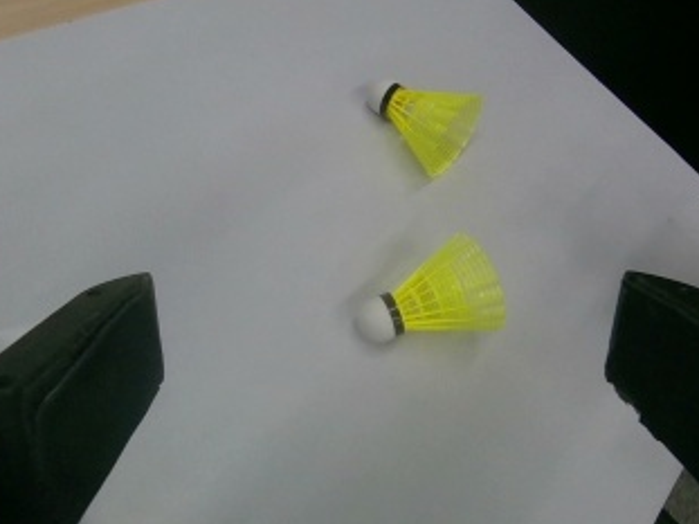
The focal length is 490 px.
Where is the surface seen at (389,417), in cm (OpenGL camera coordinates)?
(2.3, -9.0, -28.4)

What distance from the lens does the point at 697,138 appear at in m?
0.598

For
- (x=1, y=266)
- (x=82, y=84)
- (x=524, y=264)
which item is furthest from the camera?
(x=524, y=264)

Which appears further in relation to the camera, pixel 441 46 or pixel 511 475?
pixel 441 46

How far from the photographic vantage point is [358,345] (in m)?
0.297

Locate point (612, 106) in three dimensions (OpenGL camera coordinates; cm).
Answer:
(25.7, 15.2, -48.2)

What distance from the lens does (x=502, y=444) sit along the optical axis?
0.981 feet

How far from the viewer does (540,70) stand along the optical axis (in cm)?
47.2

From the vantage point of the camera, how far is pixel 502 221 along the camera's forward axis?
377mm

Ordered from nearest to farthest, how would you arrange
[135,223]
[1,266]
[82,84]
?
[1,266] → [135,223] → [82,84]

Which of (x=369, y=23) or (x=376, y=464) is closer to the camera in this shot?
(x=376, y=464)

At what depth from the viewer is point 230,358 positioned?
0.886ft

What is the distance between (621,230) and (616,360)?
0.376m

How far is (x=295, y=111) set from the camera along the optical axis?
360mm

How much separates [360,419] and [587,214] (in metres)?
0.265

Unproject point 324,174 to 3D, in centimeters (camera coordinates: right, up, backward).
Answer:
(-1.8, 6.2, -34.4)

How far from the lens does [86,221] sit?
27.7 centimetres

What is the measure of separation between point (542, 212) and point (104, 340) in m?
0.379

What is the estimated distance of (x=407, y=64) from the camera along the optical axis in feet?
1.380

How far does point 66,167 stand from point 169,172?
5.9 cm

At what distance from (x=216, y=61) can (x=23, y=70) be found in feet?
0.410

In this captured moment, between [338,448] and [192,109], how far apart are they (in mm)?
240

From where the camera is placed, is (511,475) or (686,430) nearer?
(686,430)
